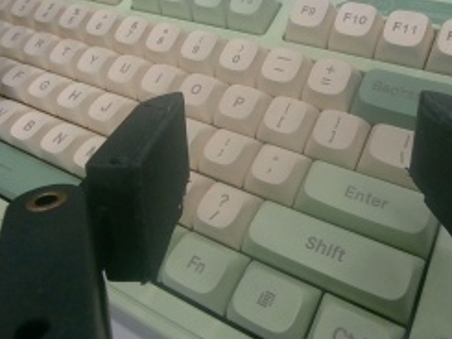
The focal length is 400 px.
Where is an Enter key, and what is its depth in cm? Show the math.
Pixel: (366, 199)
Edges: (305, 182), (434, 230)
Size in pixels = sqrt((434 - 305)^2 + (230 - 182)^2) = 138 px
Real size: about 3.9 cm
Distance = focal length * real size / size in pixels = 400 * 3.9 / 138 = 11.3 cm
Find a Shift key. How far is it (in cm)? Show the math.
Pixel: (329, 249)
Edges: (251, 221), (415, 292)
Size in pixels = sqrt((415 - 251)^2 + (292 - 221)^2) = 179 px
Real size: about 4.9 cm
Distance = focal length * real size / size in pixels = 400 * 4.9 / 179 = 10.9 cm
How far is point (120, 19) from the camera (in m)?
0.186
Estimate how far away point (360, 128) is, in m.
0.131
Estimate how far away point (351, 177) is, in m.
0.124
